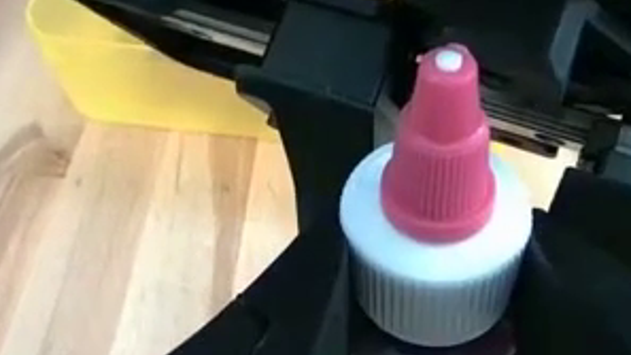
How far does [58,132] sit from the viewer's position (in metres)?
0.367

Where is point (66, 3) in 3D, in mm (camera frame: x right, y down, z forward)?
(-118, -84, 338)

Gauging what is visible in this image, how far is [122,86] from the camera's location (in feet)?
1.125

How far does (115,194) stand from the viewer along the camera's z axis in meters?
0.349

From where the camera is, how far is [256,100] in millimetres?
126

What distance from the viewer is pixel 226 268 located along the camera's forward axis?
331 mm

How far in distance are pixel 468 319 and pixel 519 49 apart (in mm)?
42

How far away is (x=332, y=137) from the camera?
12.1 centimetres

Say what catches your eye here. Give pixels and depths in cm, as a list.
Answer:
- small dark bottle [436,326]: 9.1 cm

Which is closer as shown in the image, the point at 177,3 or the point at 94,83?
the point at 177,3

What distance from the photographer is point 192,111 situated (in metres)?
0.356

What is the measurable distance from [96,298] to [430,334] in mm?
253

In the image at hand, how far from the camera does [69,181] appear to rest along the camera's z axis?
351 millimetres

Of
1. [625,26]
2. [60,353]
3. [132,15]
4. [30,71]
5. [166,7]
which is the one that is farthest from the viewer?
[30,71]

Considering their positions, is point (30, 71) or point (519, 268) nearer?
point (519, 268)

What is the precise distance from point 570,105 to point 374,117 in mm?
36

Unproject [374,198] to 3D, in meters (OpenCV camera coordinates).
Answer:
(0.008, 0.003, 0.092)
